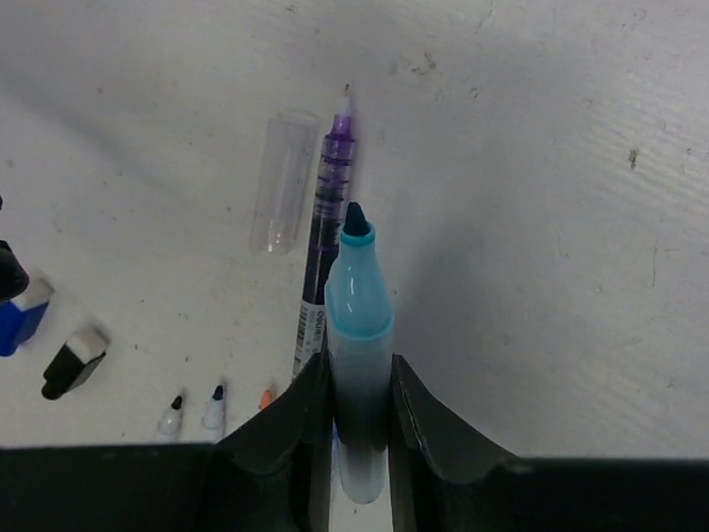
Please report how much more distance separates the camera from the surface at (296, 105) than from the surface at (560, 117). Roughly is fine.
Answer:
Around 2 cm.
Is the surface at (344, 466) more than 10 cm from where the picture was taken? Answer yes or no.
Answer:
Yes.
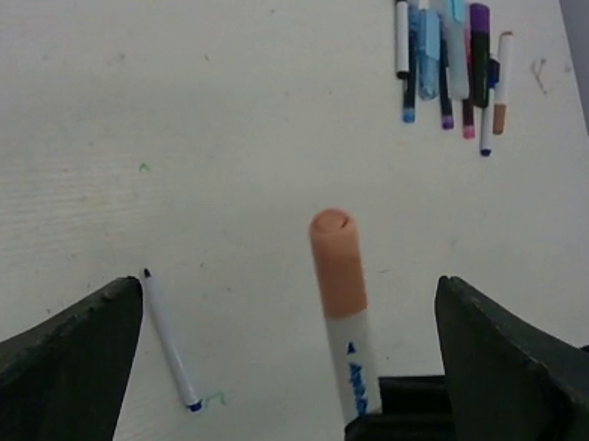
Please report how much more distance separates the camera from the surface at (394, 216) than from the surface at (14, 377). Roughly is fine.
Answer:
Around 39 cm.
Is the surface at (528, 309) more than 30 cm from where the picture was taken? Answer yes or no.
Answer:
Yes.
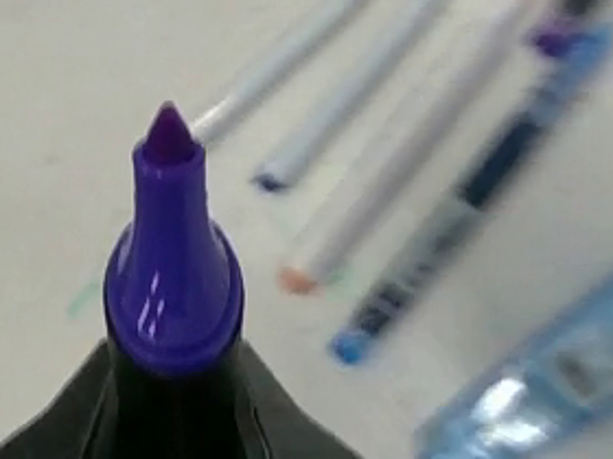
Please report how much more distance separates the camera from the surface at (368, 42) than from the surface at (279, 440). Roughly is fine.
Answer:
Around 16 cm.
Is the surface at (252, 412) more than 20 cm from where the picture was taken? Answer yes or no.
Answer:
No.
